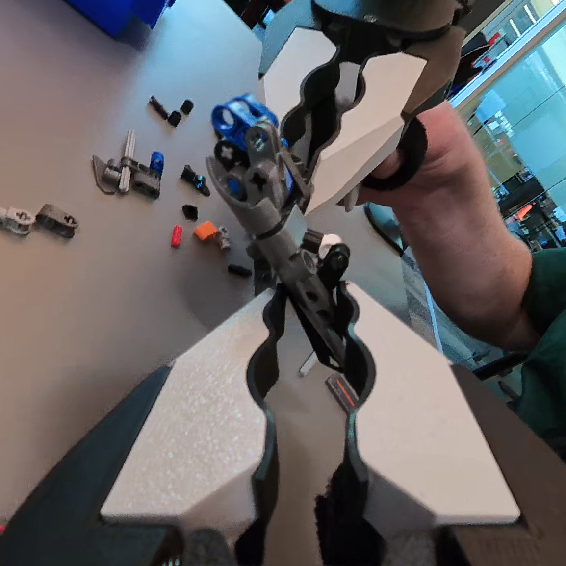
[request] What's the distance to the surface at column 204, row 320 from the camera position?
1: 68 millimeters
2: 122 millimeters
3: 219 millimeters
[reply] 3
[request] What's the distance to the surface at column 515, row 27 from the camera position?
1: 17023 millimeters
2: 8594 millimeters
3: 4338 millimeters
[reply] 3
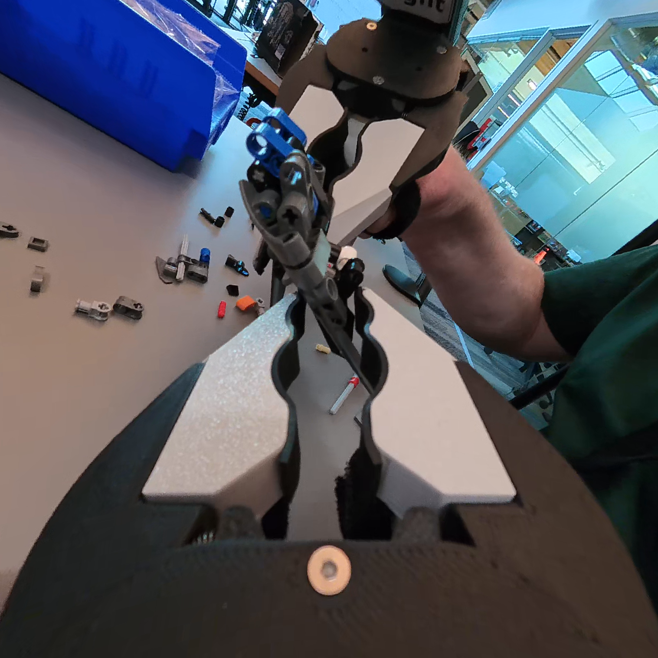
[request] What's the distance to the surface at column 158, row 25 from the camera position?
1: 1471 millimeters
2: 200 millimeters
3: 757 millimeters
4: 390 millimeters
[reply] 4
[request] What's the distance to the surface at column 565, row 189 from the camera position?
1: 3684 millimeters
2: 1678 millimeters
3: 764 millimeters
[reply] 1
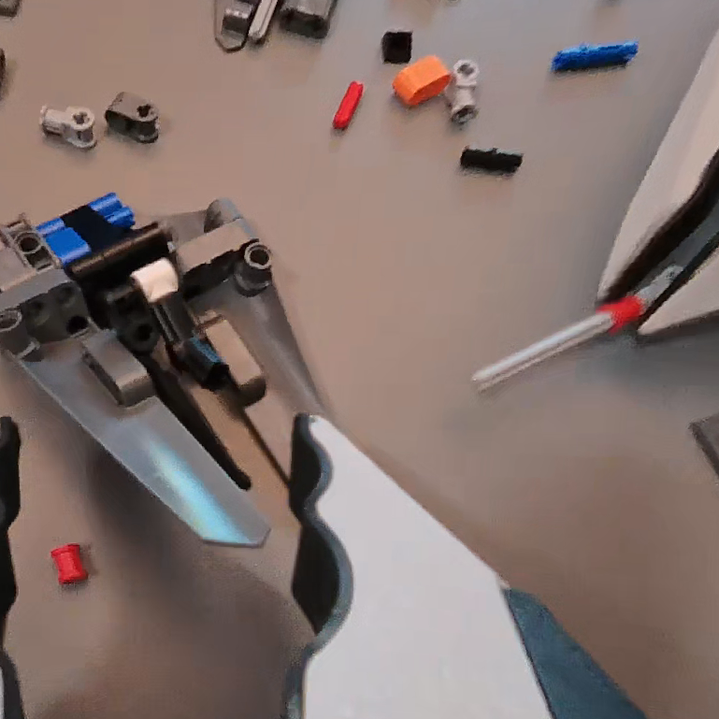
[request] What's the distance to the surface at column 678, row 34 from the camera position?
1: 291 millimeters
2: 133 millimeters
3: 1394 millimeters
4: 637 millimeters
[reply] 1
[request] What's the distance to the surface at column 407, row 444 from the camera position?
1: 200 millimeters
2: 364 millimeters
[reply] 1
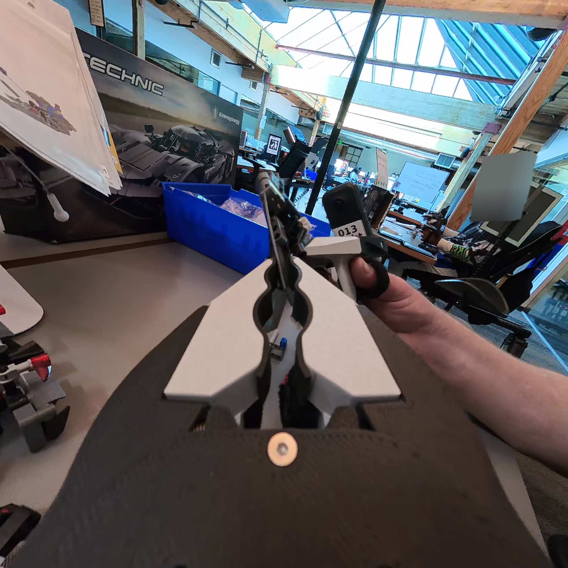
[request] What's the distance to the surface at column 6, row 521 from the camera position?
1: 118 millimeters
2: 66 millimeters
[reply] 1
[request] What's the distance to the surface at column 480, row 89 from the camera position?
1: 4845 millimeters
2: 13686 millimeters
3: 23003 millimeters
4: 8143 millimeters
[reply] 1
